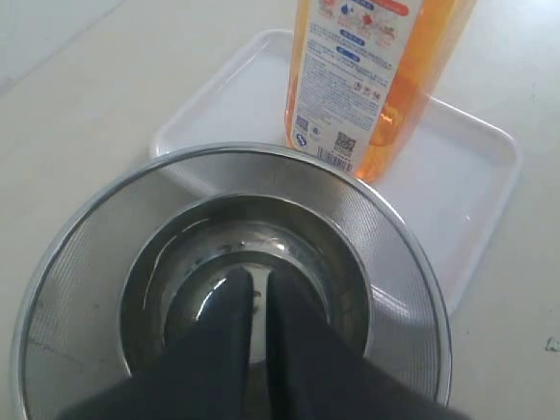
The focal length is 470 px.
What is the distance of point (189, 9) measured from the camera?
0.492 meters

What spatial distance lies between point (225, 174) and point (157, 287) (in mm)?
82

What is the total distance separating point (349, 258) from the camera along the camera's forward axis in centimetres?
28.5

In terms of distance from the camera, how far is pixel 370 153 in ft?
1.143

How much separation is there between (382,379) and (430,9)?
0.727ft

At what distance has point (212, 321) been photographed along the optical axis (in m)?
0.097

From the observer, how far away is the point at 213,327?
0.094 m

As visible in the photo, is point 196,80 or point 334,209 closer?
point 334,209

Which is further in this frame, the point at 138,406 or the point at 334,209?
the point at 334,209

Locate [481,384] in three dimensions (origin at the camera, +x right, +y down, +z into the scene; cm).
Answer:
(12.6, 10.9, 30.6)

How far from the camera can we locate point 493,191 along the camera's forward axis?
1.235ft

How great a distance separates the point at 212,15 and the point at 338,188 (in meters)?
0.287

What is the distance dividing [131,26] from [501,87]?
0.362 m

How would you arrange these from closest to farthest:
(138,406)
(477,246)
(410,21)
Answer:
1. (138,406)
2. (410,21)
3. (477,246)

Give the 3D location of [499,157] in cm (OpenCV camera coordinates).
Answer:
(17.8, -4.3, 39.2)

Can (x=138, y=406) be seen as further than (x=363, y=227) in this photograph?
No

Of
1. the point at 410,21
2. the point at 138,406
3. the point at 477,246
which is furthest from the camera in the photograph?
the point at 477,246

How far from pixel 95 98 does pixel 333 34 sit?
0.806 ft

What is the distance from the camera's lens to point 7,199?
0.376m

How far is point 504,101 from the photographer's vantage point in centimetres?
42.2

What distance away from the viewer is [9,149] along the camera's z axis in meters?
0.403

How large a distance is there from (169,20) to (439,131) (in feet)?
0.954

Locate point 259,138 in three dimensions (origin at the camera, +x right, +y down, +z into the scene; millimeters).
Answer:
(-17, -62, 406)
